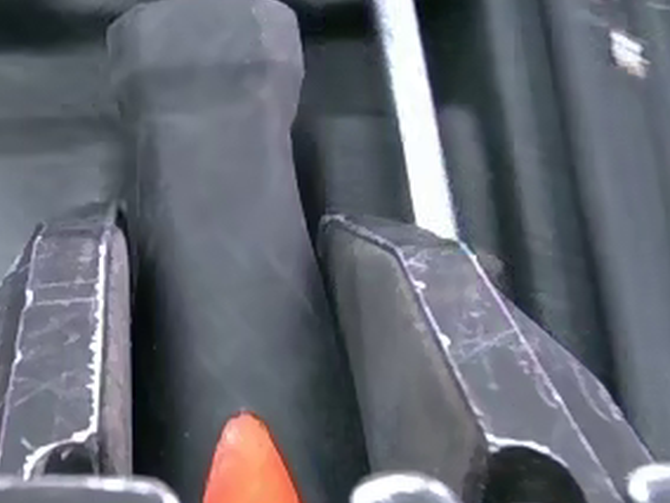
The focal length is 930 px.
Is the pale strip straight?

Yes, the pale strip is straight.

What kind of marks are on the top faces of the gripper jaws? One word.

Scratches

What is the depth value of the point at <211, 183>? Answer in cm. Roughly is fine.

about 9 centimetres

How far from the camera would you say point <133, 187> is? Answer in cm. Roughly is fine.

about 11 centimetres

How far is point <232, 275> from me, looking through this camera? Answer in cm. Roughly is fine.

about 9 centimetres

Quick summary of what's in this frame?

Two dark gripper jaws sit either side of a thick dark grey, rounded object, with a pointed orange tip at the bottom and a pale straight strip behind the right jaw.

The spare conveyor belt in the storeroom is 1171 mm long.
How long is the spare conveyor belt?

The spare conveyor belt is 1171 mm long.

